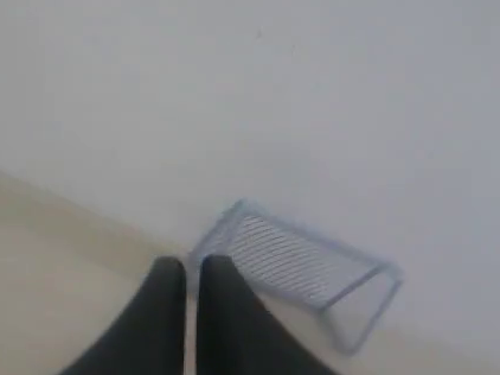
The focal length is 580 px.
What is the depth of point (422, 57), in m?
0.669
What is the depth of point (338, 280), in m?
0.750
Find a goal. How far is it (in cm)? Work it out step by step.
Position in the image: (305, 267)
Edge pixels: (203, 236), (381, 314)
Span in the image = sqrt((381 - 203)^2 + (314 - 236)^2) = 194 px
Physical span: about 22.9 cm
Depth = focal length * physical span / span in the image = 580 * 22.9 / 194 = 68.5 cm
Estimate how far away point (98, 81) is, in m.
0.646
